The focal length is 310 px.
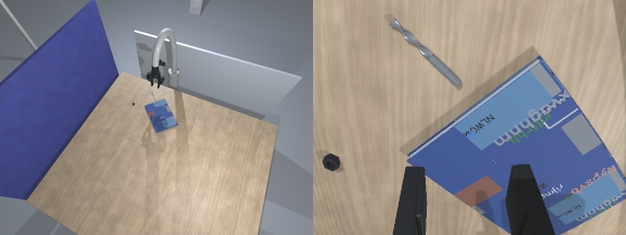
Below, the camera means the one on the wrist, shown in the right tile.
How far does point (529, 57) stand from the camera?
0.791 ft

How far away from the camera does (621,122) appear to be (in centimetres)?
28.4

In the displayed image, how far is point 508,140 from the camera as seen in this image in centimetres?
27.6

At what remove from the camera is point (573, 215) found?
35.1cm

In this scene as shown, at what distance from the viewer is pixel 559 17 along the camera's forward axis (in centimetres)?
22.2

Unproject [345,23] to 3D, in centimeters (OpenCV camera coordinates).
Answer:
(-9.5, -7.3, 21.5)

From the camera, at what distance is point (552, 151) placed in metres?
0.287

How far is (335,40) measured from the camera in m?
0.222

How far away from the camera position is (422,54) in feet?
0.752

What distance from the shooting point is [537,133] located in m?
0.274

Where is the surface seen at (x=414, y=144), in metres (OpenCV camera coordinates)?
(-0.052, 0.026, 0.287)
